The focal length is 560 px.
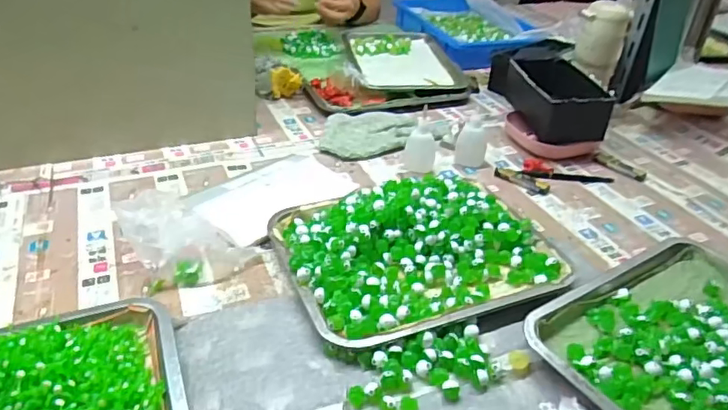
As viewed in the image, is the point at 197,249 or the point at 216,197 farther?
the point at 216,197

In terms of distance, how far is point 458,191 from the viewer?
713 mm

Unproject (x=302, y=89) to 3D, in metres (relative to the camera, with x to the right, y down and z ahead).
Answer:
(-0.111, -0.206, 1.004)

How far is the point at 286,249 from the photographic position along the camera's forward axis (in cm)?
61.3

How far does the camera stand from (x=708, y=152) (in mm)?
882

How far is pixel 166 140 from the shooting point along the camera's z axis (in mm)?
875

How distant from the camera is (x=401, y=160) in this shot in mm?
831

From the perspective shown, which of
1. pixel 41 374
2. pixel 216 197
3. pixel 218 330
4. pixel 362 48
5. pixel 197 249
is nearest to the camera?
pixel 41 374

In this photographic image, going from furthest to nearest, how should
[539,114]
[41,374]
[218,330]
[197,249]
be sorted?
1. [539,114]
2. [197,249]
3. [218,330]
4. [41,374]

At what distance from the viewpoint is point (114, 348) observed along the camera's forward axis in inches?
19.52

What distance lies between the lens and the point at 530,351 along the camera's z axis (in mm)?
523

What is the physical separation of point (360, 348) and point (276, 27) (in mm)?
1000

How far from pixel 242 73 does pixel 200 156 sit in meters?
0.141

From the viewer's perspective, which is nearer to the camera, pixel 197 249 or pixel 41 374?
pixel 41 374

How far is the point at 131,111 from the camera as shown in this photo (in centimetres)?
86.7

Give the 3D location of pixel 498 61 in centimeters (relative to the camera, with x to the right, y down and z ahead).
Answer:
(24.1, -25.5, 100.2)

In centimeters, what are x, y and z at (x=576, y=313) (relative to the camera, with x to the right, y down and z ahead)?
(21.6, 11.1, 57.2)

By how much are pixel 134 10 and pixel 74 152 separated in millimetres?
247

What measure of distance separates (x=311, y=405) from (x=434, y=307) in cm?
16.1

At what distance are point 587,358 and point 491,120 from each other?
53.3cm

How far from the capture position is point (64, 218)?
2.221 feet

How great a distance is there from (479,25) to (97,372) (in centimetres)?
114.4

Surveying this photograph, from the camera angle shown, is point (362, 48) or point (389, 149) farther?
point (362, 48)
